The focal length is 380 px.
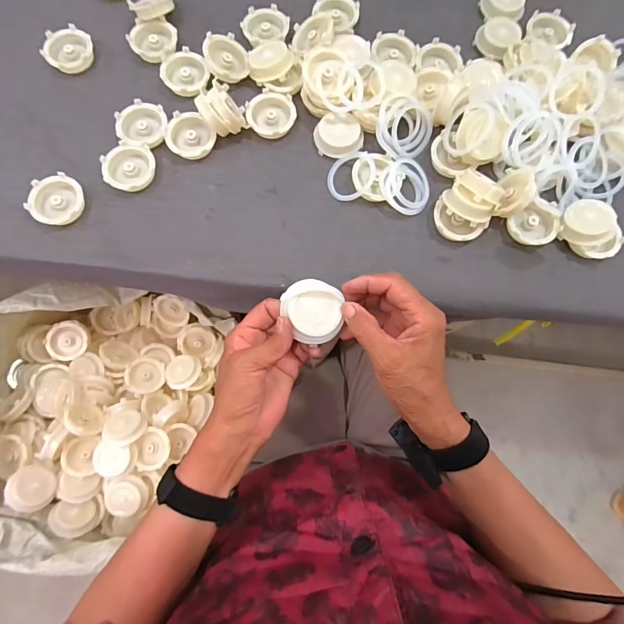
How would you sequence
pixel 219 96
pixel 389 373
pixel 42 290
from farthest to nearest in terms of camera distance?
pixel 42 290, pixel 219 96, pixel 389 373

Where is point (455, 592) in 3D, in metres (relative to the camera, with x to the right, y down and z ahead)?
(0.093, 0.182, 0.250)

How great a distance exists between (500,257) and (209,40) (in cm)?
43.1

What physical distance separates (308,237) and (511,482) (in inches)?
12.11

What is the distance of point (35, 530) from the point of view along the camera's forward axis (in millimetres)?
494

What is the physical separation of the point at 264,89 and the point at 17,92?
31.3 cm

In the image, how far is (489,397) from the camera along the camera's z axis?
1.10 metres

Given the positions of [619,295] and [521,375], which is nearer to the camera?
[619,295]

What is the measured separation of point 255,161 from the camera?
0.46 m

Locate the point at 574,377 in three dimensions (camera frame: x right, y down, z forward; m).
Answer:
(0.745, 0.185, 1.090)

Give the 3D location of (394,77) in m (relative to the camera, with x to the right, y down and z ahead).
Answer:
(0.094, -0.268, 0.440)

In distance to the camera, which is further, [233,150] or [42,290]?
[42,290]

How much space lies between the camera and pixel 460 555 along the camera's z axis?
0.29 m

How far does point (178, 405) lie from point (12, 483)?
21.8 centimetres

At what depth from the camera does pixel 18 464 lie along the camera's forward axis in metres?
0.53

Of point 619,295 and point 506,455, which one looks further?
point 506,455

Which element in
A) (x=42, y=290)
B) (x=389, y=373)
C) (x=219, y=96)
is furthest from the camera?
(x=42, y=290)

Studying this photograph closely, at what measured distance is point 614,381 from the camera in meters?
1.06

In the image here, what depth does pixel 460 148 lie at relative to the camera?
0.44m

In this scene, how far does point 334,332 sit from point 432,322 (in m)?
0.08

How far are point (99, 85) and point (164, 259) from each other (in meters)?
0.25

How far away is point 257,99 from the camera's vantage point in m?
0.46

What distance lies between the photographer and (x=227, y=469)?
333 mm
